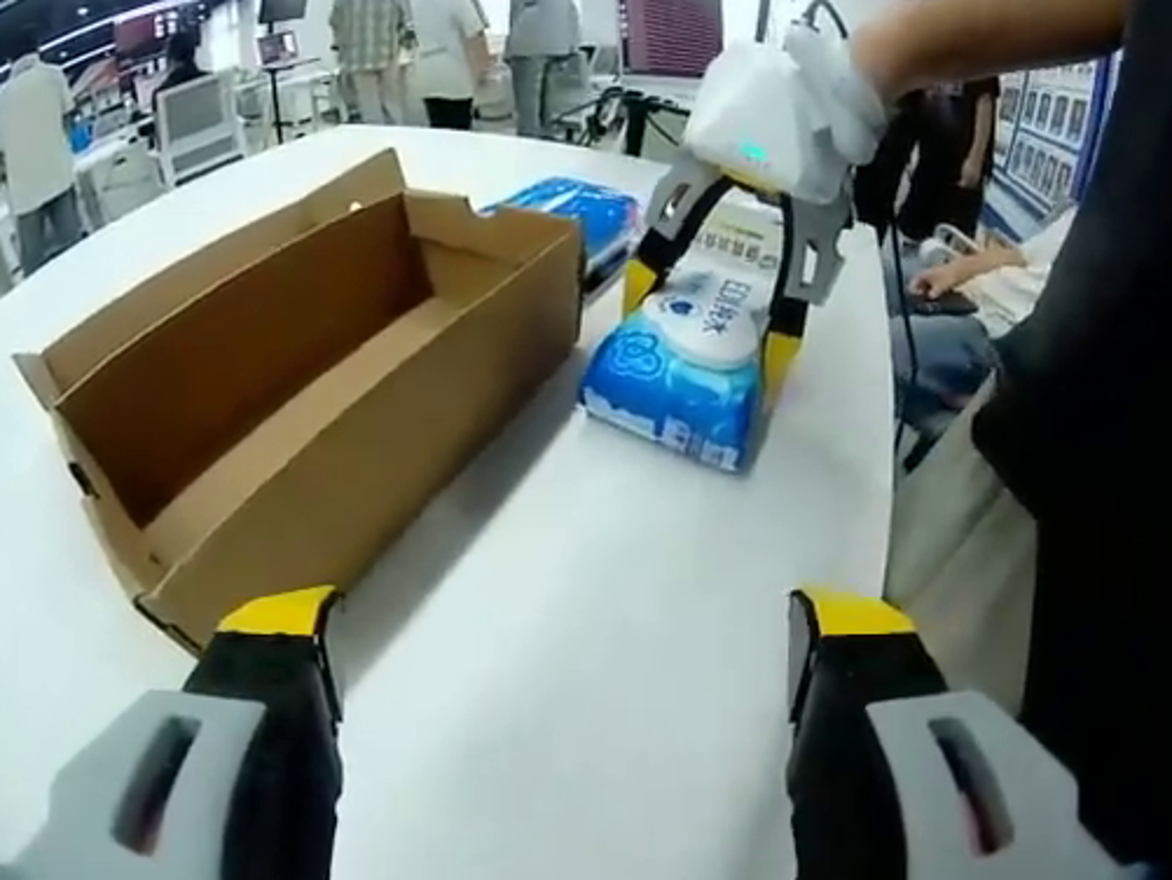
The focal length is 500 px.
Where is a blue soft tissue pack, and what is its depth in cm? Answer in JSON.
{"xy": [672, 377], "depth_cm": 25.1}
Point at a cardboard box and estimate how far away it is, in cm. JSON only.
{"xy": [265, 408], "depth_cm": 28.1}
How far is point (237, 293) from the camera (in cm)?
24.5
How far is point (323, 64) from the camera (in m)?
2.894
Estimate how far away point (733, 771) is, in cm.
14.2
